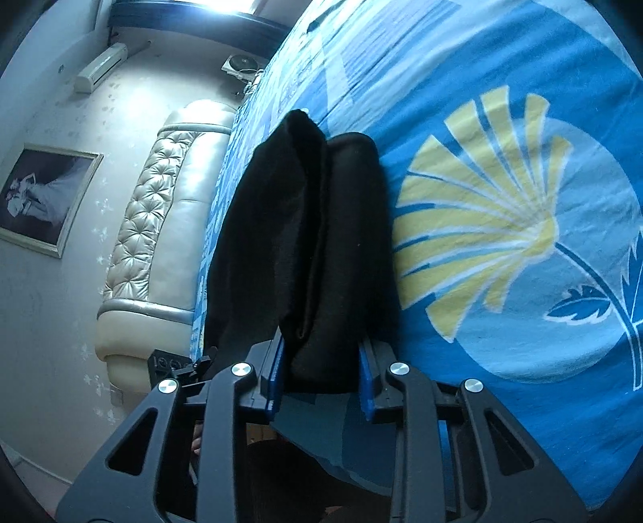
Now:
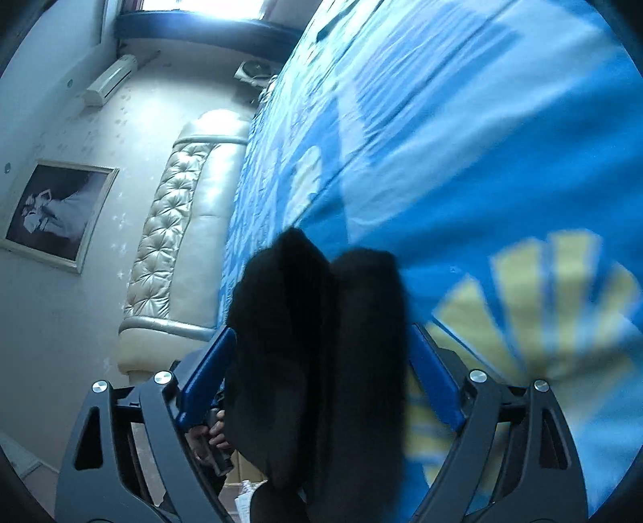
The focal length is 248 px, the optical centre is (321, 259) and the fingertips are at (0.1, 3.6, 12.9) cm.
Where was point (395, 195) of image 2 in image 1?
[372, 112]
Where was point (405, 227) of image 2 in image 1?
[380, 128]
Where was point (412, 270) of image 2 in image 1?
[386, 155]
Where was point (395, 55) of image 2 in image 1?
[375, 31]
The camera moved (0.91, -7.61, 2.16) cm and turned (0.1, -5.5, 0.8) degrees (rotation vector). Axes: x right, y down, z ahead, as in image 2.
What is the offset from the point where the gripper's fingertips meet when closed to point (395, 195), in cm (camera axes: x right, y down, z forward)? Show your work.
In image 1: (372, 112)
Lens distortion: too large to triangulate
Estimated depth ≈ 13.9 cm
Right of the camera ≈ 4.4 cm
Down from the camera ≈ -3.8 cm
From the fingertips = (right, down, depth) - fingertips = (4.4, -3.8, 13.9) - (0.1, 3.6, 12.9) = (4.3, -7.4, 1.0) cm
Would the fingertips close on that exact spot? no
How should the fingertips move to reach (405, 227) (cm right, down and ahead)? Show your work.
In image 1: (380, 128)
Lens distortion: too large to triangulate
Estimated depth ≈ 12.8 cm
Right of the camera ≈ 4.6 cm
Down from the camera ≈ -1.7 cm
From the fingertips = (right, down, depth) - fingertips = (4.6, -1.7, 12.8) - (0.1, 3.6, 12.9) = (4.5, -5.3, -0.1) cm
Would the fingertips close on that exact spot? no
